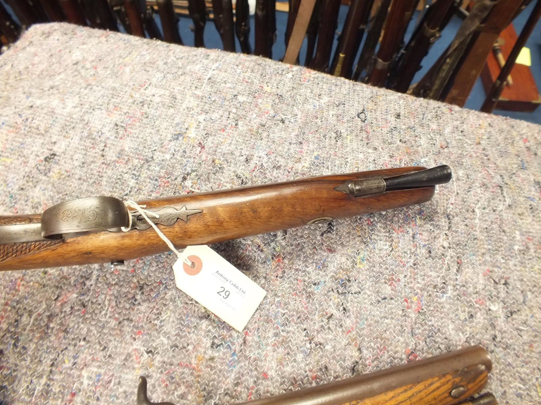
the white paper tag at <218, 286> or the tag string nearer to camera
The tag string
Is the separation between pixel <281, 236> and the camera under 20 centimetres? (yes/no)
No
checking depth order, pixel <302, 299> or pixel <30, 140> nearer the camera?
Pixel <302, 299>
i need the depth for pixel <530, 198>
46.7 centimetres
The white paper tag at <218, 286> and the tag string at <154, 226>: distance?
9.6 centimetres
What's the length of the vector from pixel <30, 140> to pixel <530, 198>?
53.1 centimetres
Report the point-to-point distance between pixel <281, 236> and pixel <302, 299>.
6.3 centimetres
